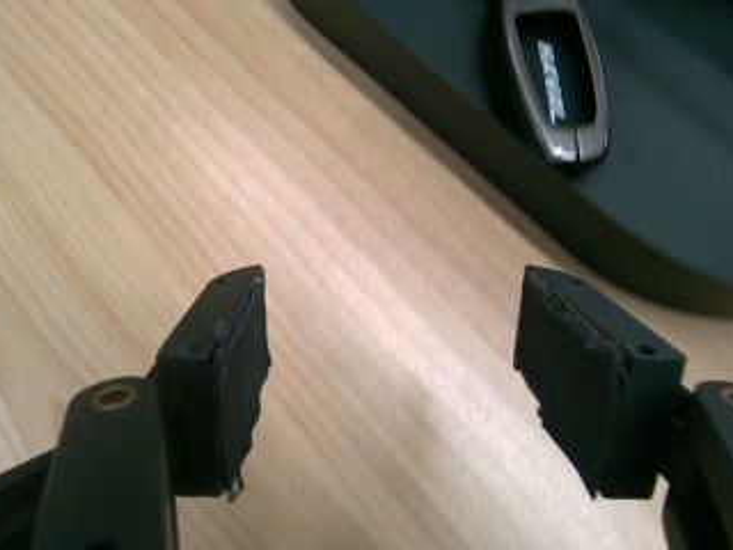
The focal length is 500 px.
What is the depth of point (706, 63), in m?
0.212
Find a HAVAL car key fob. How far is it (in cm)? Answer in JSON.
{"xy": [544, 56], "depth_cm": 19.1}
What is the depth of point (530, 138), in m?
0.185
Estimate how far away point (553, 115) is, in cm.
18.4
